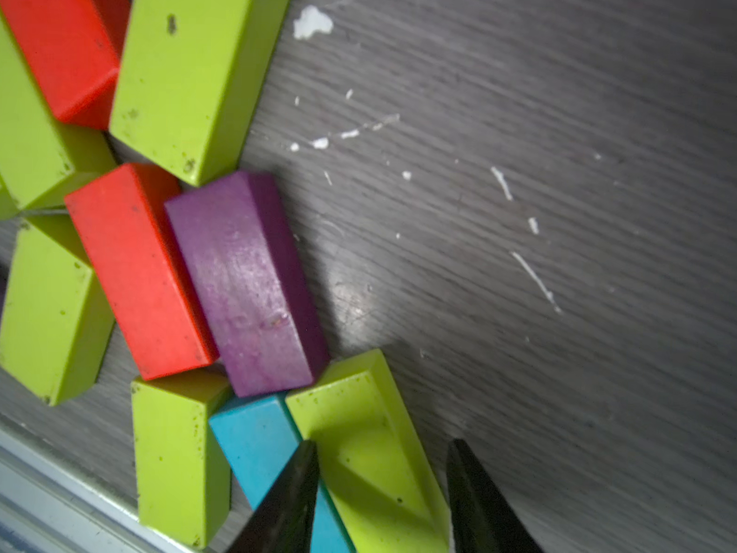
Fingers closer to the lime green block seen at column 369, row 429 or the purple block seen at column 248, row 283?
Answer:
the lime green block
Robot self-check: advance 2 centimeters in gripper direction; still short of the teal block seen at column 252, row 429?
Answer:
nope
Say the move that gets the fingers lined up with the teal block seen at column 252, row 429. No need to be exact.
Answer:
left: 4 centimeters and up: 0 centimeters
